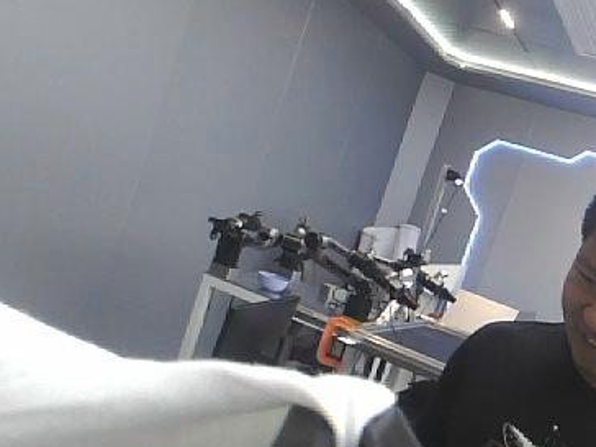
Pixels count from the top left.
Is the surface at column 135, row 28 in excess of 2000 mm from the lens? Yes
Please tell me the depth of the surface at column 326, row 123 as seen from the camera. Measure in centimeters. The camera is 491.8 cm from the surface at column 326, row 123.
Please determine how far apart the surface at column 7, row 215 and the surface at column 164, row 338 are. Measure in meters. Around 1.343 m, point to point.
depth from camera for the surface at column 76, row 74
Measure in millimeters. Somewhere near 3170 mm.
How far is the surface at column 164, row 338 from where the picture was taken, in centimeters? Roughly 423.3 cm from the viewpoint.
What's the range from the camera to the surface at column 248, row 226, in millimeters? I'd estimate 3265 mm.
